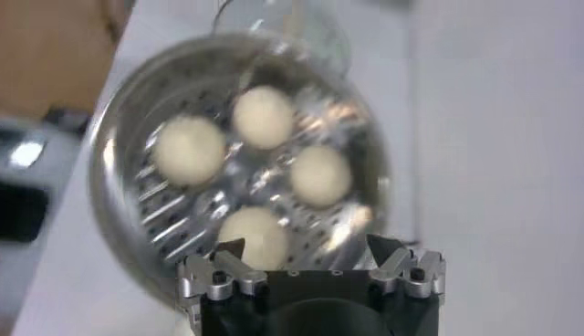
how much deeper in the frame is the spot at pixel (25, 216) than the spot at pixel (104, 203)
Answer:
My estimate is 54.0 cm.
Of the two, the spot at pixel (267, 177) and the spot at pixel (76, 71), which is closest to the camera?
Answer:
the spot at pixel (267, 177)
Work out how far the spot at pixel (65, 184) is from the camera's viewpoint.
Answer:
It's roughly 86.7 cm from the lens.
